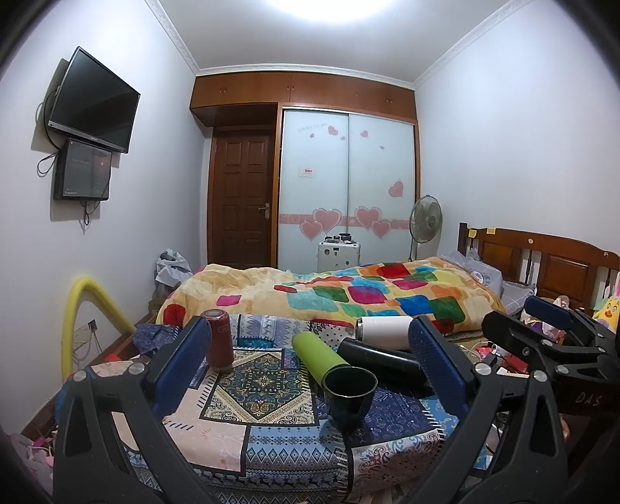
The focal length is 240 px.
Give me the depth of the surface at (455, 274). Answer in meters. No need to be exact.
Around 1.2 metres

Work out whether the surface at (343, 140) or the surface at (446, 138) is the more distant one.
The surface at (343, 140)

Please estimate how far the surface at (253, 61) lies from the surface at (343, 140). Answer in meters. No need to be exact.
Around 1.4 metres

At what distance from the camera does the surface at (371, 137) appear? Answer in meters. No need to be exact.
Around 2.3 metres

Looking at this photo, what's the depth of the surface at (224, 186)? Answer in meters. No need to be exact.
Around 2.8 metres

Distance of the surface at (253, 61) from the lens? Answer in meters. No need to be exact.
Around 1.9 metres

